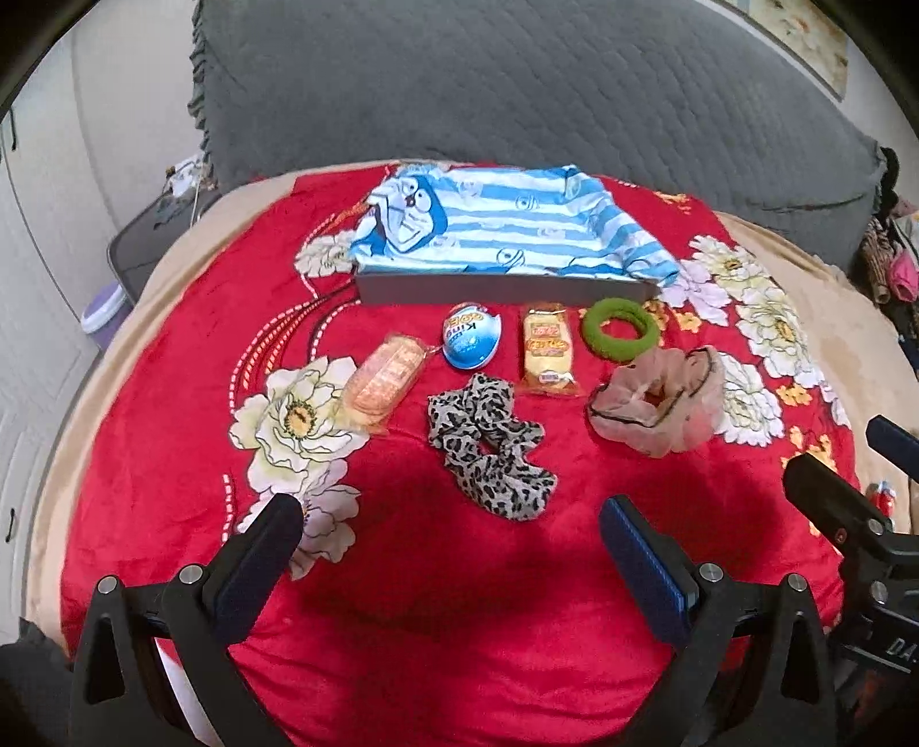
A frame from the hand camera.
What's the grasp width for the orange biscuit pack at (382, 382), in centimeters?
4.2 centimeters
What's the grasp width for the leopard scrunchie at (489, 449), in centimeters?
6.3 centimeters
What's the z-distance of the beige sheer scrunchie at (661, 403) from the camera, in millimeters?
236 millimeters
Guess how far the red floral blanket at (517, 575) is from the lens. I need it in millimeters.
194 millimeters
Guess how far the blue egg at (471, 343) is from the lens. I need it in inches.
10.9 inches
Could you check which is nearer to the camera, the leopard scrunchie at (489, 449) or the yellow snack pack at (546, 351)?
the leopard scrunchie
